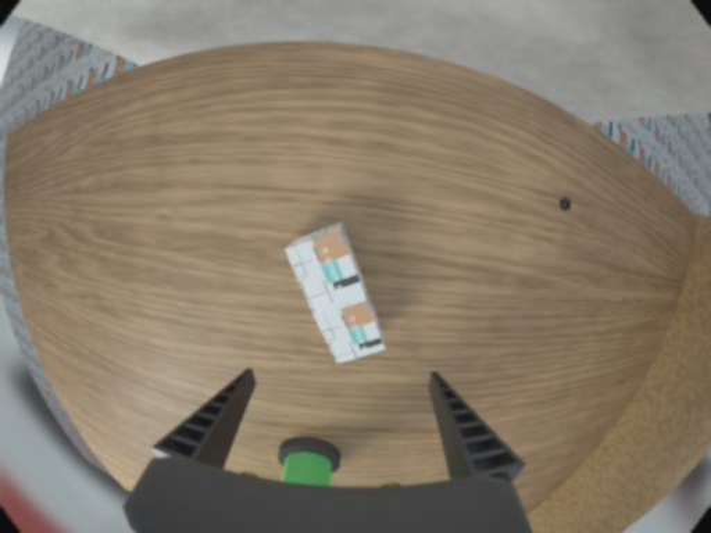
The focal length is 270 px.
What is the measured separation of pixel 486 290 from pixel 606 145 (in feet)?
0.836

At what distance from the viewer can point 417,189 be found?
0.218 meters

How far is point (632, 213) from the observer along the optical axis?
8.84 inches

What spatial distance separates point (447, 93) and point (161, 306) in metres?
0.366

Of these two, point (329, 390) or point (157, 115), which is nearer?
point (157, 115)

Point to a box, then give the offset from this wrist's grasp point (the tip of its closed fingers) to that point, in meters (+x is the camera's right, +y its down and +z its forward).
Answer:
[336, 293], offset (-0.007, -0.033, 0.091)

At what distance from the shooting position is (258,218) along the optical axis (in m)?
0.222

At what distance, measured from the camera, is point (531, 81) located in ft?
1.683

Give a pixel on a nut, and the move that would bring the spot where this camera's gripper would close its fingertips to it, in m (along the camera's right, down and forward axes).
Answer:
[565, 204], offset (0.238, -0.122, 0.107)

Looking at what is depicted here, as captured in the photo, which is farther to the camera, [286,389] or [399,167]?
[286,389]

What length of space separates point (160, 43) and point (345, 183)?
809mm

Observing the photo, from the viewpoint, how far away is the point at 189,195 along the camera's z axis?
0.696ft

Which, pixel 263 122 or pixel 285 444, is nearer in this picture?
pixel 263 122

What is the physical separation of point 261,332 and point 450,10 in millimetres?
656

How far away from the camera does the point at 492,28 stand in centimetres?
35.1

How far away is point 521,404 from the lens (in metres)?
0.305

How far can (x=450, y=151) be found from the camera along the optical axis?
0.209 m

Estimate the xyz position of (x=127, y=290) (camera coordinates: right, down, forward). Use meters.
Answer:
(-0.277, 0.030, 0.238)

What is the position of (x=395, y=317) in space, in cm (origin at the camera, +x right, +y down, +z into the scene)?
(3.8, 4.9, 25.3)
